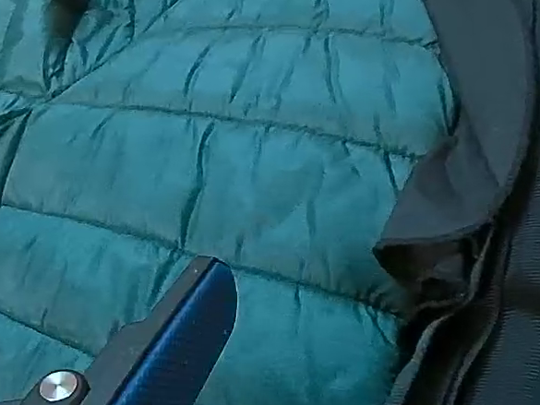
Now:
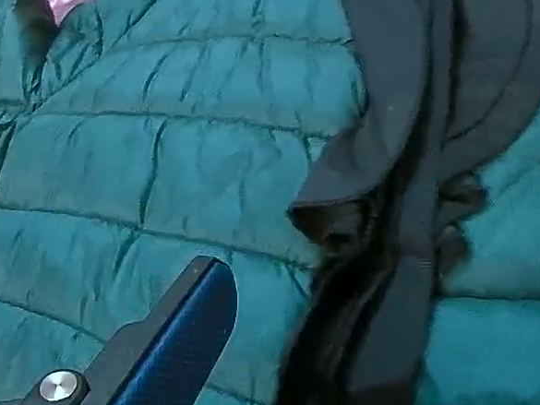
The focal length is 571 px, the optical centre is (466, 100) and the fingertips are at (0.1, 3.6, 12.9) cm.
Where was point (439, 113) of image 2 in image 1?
out of view
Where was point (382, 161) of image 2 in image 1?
[489, 194]
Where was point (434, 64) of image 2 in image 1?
out of view
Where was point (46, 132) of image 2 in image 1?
[67, 124]
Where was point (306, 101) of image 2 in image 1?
[385, 110]
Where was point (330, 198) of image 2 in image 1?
[427, 235]
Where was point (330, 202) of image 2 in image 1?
[427, 240]
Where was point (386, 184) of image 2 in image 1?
[495, 222]
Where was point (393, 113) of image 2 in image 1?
[499, 135]
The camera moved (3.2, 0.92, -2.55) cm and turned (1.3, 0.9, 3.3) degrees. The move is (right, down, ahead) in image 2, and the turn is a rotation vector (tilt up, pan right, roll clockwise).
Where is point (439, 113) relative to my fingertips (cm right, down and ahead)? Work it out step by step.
Match in image 1: out of view, so can't triangulate
Depth ≈ 19.3 cm
Right of the camera = (x - centre x) * depth / focal length = (439 - 466) * 19.3 / 571 = -0.9 cm
Down from the camera = (y - centre y) * depth / focal length = (113 - 100) * 19.3 / 571 = 0.4 cm
From the fingertips = (right, down, depth) - fingertips = (-0.9, 0.4, 19.3) - (0.1, 3.6, 12.9) = (-1.0, -3.2, 6.4) cm
Would closing now pinch that exact spot? no
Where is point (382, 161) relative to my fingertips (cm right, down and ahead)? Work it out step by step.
Match in image 1: (489, 194)
Lens distortion: small
Corrected for the turn = (489, 194) rotated by (-1.3, -0.9, -3.3) degrees = (486, 206)
Parallax in x = 486 - 382 = 104 px
Pixels from centre = 486 - 466 = 20 px
Depth = (focal length * move right - pixels from centre * move ahead) / parallax = (571 * 3.2 - 20 * (-2.55)) / 104 = (1827.2 - (-51)) / 104 = 1878.2 / 104 = 18.1 cm
Right of the camera = (x - centre x) * depth / focal length = (382 - 466) * 18.1 / 571 = -2.7 cm
Down from the camera = (y - centre y) * depth / focal length = (161 - 100) * 18.1 / 571 = 1.9 cm
From the fingertips = (right, down, depth) - fingertips = (-2.7, 1.9, 18.1) - (0.1, 3.6, 12.9) = (-2.8, -1.7, 5.2) cm
Would closing now pinch that exact spot? no
